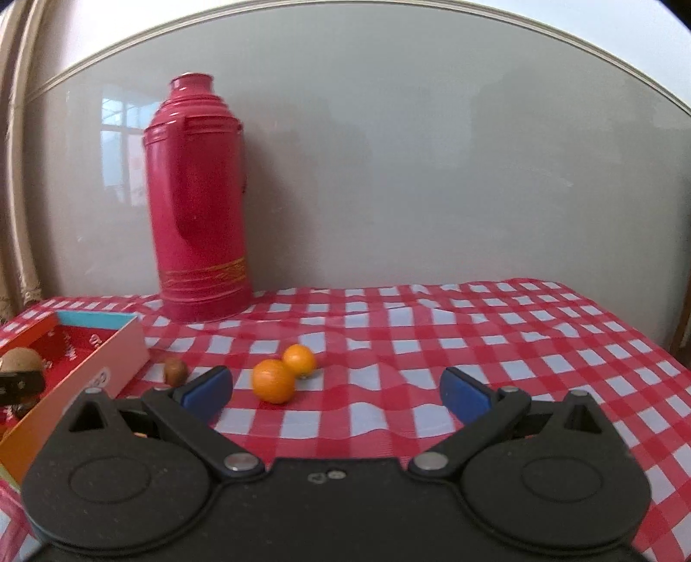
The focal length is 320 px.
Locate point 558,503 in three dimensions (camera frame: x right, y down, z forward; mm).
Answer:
(39, 37, 37)

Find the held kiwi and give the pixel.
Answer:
(22, 360)

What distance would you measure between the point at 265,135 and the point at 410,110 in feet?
0.801

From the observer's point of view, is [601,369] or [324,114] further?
[324,114]

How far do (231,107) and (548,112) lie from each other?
0.584 meters

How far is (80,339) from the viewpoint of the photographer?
323 mm

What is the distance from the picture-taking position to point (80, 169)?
485mm

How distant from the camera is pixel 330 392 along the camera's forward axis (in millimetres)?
278

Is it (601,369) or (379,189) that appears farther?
(379,189)

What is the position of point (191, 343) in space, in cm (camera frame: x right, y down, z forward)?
(-17.9, 6.2, 36.6)

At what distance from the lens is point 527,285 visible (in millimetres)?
514

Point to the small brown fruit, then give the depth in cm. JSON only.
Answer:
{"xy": [175, 371], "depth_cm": 27.2}

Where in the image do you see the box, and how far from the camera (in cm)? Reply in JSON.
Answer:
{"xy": [125, 346], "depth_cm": 27.9}

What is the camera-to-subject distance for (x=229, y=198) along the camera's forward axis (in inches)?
16.16

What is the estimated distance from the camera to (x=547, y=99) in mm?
433

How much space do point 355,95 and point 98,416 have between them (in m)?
0.537

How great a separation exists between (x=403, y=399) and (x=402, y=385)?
0.017 metres

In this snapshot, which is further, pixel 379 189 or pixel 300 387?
pixel 379 189

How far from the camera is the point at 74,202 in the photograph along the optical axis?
1.665 feet

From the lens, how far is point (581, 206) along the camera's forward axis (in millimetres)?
498
